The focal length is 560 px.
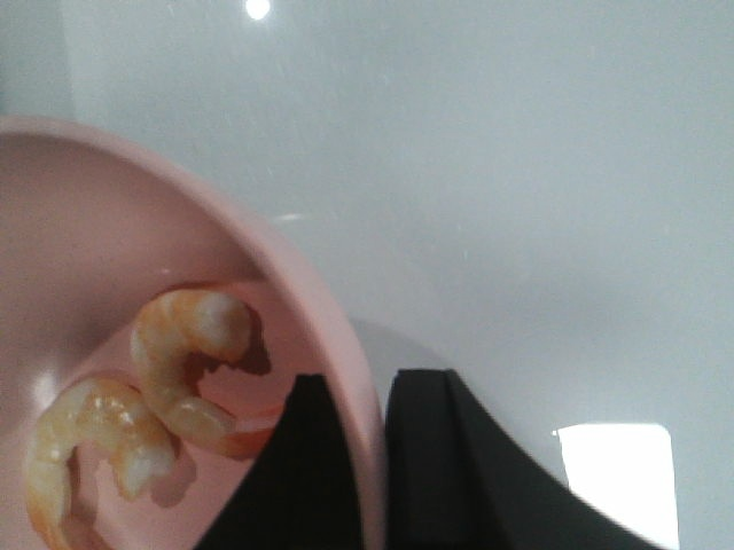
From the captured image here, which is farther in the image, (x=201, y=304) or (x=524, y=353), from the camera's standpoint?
(x=524, y=353)

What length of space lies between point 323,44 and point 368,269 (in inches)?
2.86

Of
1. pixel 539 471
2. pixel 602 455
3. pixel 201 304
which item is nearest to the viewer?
pixel 539 471

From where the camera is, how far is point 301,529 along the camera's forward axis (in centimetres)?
7.1

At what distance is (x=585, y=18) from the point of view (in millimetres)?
165

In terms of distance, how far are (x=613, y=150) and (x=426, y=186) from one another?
0.054 meters

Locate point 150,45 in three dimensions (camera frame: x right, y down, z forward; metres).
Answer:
(-0.071, -0.072, 0.190)

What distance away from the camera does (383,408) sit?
172mm

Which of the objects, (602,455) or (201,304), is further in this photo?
(602,455)

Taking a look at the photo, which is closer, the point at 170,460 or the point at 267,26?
the point at 170,460

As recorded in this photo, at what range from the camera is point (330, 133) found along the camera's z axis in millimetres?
180

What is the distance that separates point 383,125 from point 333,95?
19mm

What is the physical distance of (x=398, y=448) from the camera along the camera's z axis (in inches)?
3.56

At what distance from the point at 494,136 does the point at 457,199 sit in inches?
0.86

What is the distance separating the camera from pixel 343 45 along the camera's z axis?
0.584 ft

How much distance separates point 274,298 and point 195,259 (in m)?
0.023

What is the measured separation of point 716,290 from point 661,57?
67 mm

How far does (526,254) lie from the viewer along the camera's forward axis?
0.554 feet

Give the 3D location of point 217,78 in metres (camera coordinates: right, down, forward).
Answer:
(-0.048, -0.060, 0.186)

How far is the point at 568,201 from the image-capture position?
167mm

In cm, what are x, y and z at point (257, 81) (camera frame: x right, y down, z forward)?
(-3.4, -5.8, 18.4)

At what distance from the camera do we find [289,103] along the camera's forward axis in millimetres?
182

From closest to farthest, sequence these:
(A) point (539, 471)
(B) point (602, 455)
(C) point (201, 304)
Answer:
(A) point (539, 471)
(C) point (201, 304)
(B) point (602, 455)
